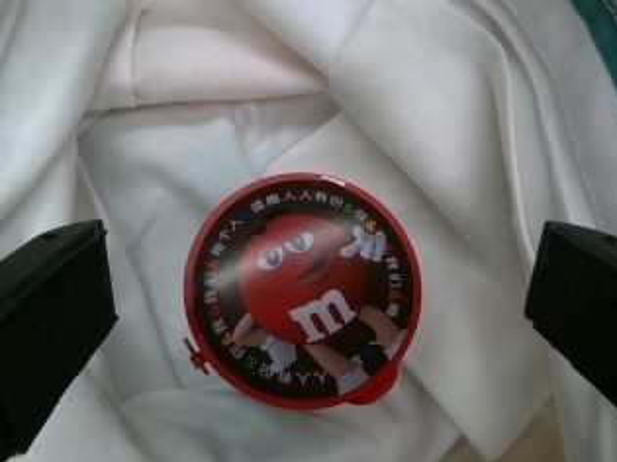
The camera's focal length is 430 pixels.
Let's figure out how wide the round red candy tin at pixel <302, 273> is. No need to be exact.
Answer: 6 cm
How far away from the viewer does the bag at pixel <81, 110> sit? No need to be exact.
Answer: 17 cm
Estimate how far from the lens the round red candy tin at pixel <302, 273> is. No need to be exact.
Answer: 11 cm
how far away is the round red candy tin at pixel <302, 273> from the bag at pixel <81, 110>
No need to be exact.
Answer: 12 cm
